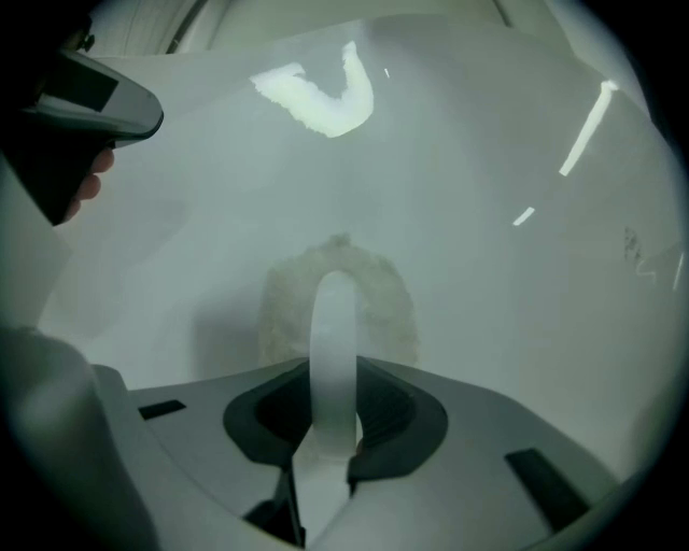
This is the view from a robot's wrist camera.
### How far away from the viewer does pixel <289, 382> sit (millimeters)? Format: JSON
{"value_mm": 68}

